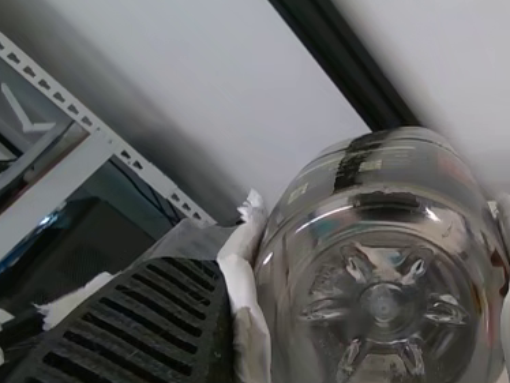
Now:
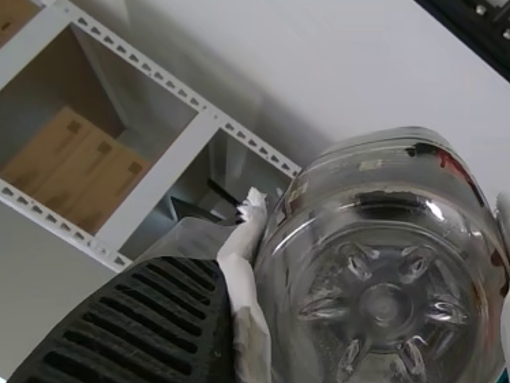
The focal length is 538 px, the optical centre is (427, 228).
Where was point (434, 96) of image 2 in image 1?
[208, 18]
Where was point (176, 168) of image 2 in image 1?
out of view
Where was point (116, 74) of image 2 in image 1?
out of view
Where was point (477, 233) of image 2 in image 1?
moved
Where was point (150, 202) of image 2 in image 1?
out of view
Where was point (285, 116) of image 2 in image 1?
out of view
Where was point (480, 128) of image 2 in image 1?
[259, 69]
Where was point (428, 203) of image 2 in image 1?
moved
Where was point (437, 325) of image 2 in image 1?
moved
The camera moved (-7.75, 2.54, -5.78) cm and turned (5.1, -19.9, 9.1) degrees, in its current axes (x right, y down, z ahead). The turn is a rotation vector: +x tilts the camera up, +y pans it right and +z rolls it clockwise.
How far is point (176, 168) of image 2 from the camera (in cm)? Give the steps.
Match in image 1: out of view, so can't triangulate
Estimated depth: about 111.8 cm
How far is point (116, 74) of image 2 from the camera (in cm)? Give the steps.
Match in image 1: out of view, so can't triangulate
Estimated depth: about 141.7 cm
